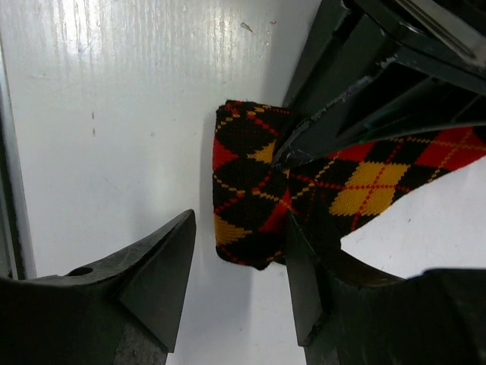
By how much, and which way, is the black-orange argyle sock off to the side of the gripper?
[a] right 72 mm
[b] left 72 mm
a
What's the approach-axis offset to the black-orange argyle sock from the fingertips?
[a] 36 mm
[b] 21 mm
a
